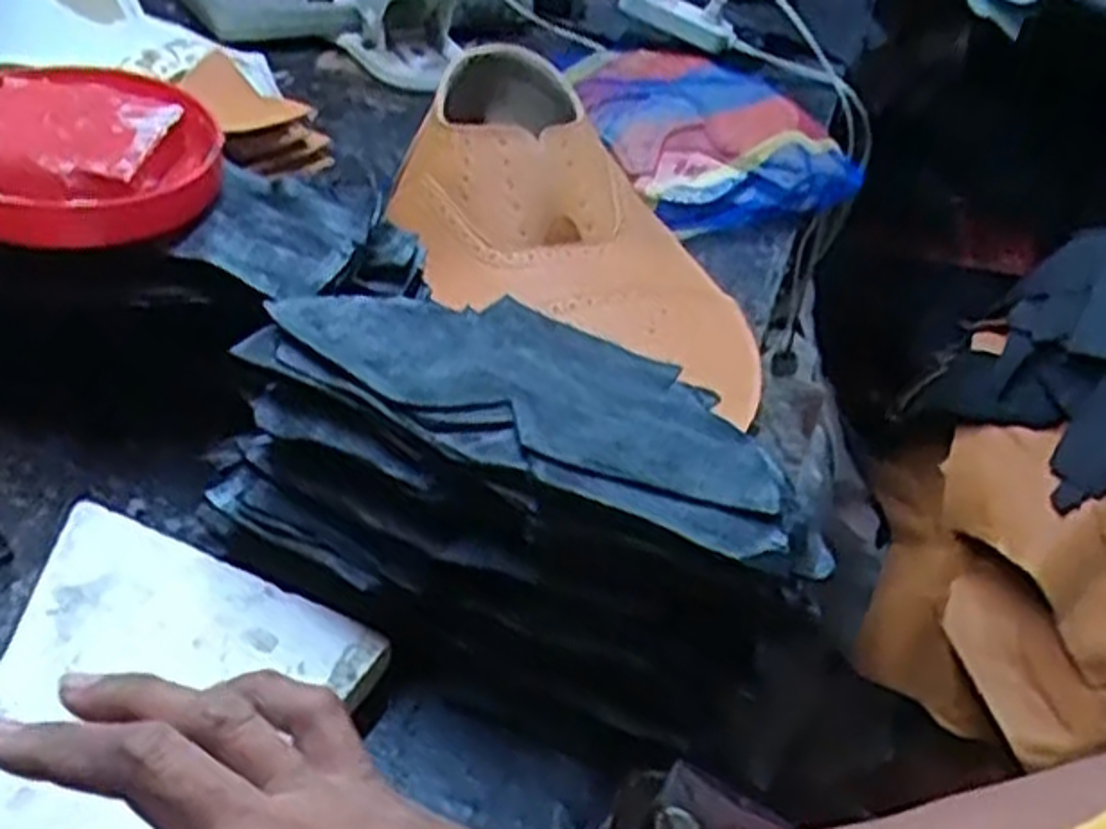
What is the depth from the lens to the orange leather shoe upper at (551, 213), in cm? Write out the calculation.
Opposite edges: (457, 56), (745, 432)
Physical size parallel to the image plane ≈ 27.4 cm
Size in pixels = sqrt((745 - 457)^2 + (432 - 56)^2) = 474 px
Focal length ≈ 1140 px
Depth = focal length * physical size / size in pixels = 1140 * 27.4 / 474 = 65.9 cm
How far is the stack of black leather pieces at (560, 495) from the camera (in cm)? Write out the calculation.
Opposite edges: (237, 342), (819, 581)
Physical size parallel to the image plane ≈ 23.5 cm
Size in pixels = sqrt((819 - 237)^2 + (581 - 342)^2) = 629 px
Depth = focal length * physical size / size in pixels = 1140 * 23.5 / 629 = 42.6 cm
